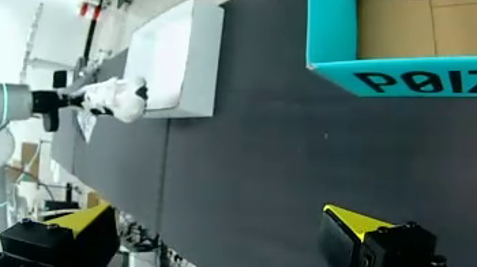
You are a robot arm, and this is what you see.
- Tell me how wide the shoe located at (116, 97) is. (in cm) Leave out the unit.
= 8.5
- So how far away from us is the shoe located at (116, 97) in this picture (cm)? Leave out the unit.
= 62.5
